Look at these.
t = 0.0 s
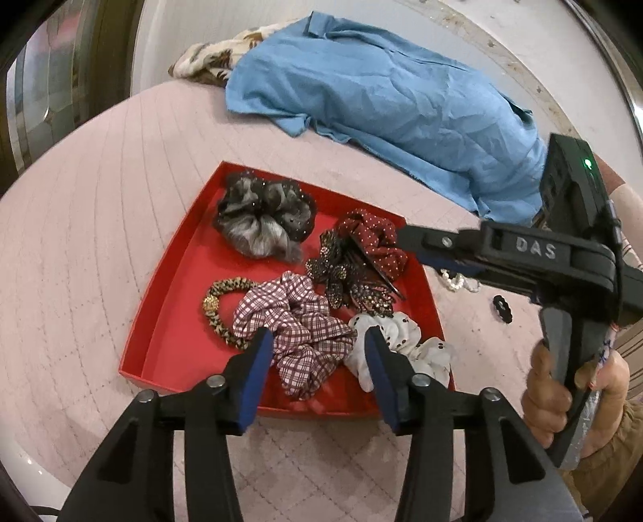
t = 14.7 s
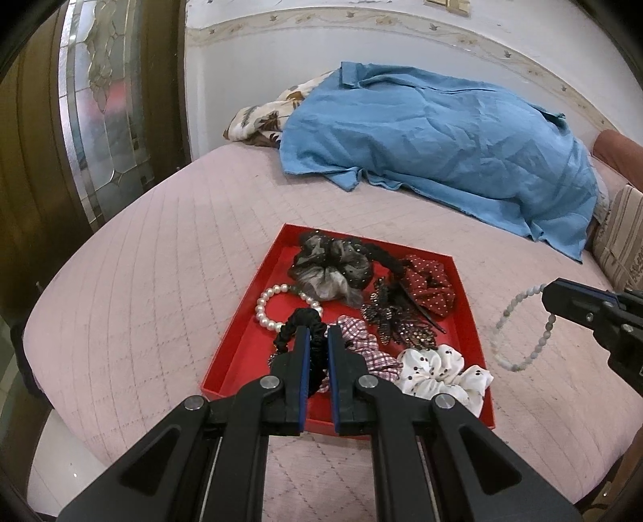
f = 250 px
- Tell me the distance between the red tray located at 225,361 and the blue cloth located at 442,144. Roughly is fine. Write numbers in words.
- sixty centimetres
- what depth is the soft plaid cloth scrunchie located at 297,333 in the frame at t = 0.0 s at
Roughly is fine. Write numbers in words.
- fourteen centimetres
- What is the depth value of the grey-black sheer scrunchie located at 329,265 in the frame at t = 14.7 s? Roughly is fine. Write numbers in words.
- twenty-six centimetres
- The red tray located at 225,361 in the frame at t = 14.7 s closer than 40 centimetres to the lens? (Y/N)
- Y
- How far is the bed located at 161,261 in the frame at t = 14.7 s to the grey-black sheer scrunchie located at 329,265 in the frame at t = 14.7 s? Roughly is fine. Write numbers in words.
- twenty-four centimetres
